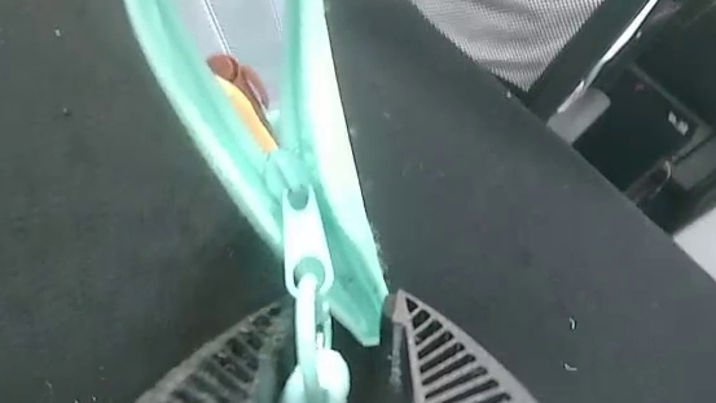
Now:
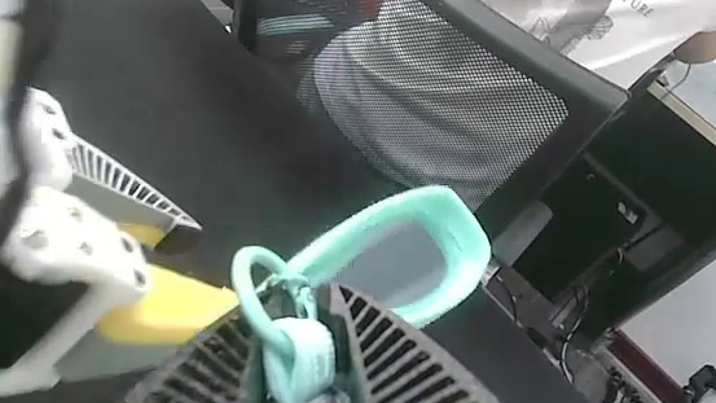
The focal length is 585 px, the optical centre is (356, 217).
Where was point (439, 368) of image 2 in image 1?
on the gripper
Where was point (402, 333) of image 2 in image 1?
on the gripper
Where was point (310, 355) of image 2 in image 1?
moved
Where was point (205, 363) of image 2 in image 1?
on the gripper
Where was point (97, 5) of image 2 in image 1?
out of view
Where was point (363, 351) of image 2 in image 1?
on the gripper
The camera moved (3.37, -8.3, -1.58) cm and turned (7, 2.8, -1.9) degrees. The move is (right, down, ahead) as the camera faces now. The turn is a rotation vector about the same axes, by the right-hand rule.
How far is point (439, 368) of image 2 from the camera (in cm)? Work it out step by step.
In image 1: it moves with the camera, so can't triangulate
Depth by eye ≈ 10.1 cm
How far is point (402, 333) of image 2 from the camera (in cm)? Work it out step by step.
In image 1: it moves with the camera, so can't triangulate
Depth by eye ≈ 11.2 cm
